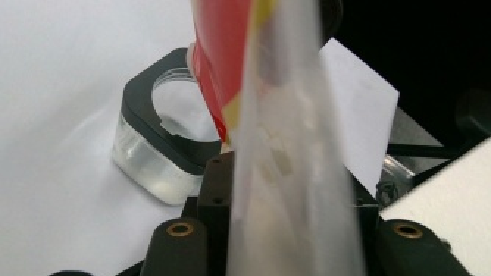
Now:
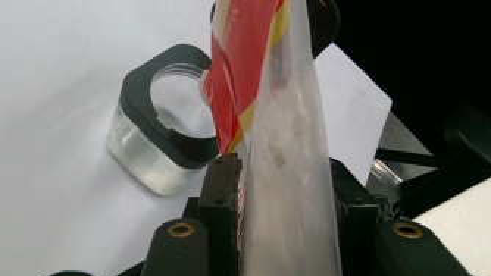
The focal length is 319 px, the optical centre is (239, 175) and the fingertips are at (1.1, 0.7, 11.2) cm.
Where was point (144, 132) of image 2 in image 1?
[148, 140]
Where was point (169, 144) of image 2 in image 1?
[175, 150]
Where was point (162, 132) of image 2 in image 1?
[166, 139]
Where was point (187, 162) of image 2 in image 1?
[194, 167]
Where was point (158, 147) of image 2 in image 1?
[163, 154]
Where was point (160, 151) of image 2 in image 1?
[167, 159]
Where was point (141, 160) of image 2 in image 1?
[148, 170]
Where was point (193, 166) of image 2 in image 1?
[201, 172]
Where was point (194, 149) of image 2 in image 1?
[201, 154]
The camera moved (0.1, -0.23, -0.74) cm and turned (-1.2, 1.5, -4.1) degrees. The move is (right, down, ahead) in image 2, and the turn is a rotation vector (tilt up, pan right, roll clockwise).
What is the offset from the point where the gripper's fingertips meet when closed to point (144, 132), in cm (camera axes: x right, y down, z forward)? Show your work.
Same point in image 1: (148, 140)
Lens distortion: small
Without the rotation = (148, 140) rotated by (1.2, -1.5, 4.1) degrees = (142, 126)
Parallax in y = 126 − 132 = -6 px, too small to triangulate
Estimated depth ≈ 19.6 cm
Right of the camera = (x − centre x) × depth ÷ focal length = (144 − 239) × 19.6 ÷ 319 = -5.8 cm
Down from the camera = (y − centre y) × depth ÷ focal length = (132 − 175) × 19.6 ÷ 319 = -2.6 cm
Offset = (right, down, depth) − fingertips = (-5.8, -2.6, 19.6) − (1.1, 0.7, 11.2) = (-6.9, -3.3, 8.4) cm
Is that point where the fingertips would close? no
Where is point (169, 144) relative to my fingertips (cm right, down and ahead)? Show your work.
Same point in image 1: (175, 150)
Lens distortion: small
Without the rotation = (175, 150) rotated by (1.2, -1.5, 4.1) degrees = (168, 138)
Parallax in y = 138 − 144 = -6 px, too small to triangulate
Estimated depth ≈ 19.0 cm
Right of the camera = (x − centre x) × depth ÷ focal length = (169 − 239) × 19.0 ÷ 319 = -4.2 cm
Down from the camera = (y − centre y) × depth ÷ focal length = (144 − 175) × 19.0 ÷ 319 = -1.8 cm
Offset = (right, down, depth) − fingertips = (-4.2, -1.8, 19.0) − (1.1, 0.7, 11.2) = (-5.3, -2.5, 7.8) cm
Is that point where the fingertips would close? no
